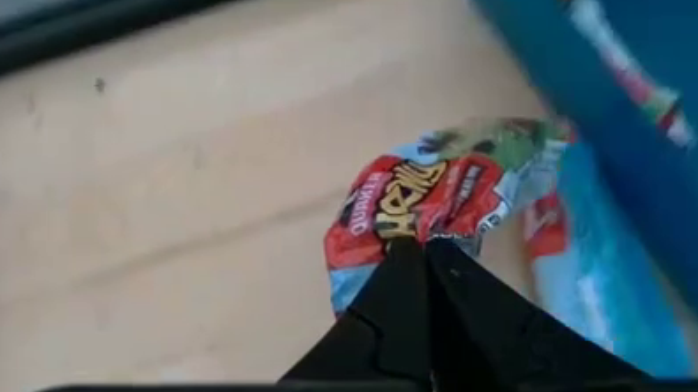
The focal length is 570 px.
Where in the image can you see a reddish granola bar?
[439, 193]

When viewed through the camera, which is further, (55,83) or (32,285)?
(55,83)

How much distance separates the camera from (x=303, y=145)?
0.266 meters

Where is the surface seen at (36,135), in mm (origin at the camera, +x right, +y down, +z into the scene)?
(-159, -31, 292)

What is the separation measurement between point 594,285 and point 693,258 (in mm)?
35

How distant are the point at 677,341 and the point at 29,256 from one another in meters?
0.275

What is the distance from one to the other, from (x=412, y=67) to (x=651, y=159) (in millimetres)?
118

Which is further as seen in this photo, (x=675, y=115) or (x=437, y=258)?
(x=675, y=115)

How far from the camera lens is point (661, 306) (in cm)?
20.7

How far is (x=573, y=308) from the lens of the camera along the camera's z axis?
0.681 ft

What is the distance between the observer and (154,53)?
0.296m

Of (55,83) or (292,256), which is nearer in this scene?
(292,256)

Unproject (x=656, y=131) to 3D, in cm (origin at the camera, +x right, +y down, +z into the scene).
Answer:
(9.8, -2.1, 17.9)

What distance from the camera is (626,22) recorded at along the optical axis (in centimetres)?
25.7

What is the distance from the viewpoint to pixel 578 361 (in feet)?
0.205

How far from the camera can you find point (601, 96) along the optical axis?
0.198m

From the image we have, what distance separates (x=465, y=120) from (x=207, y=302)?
0.139m

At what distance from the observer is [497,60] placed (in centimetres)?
26.4
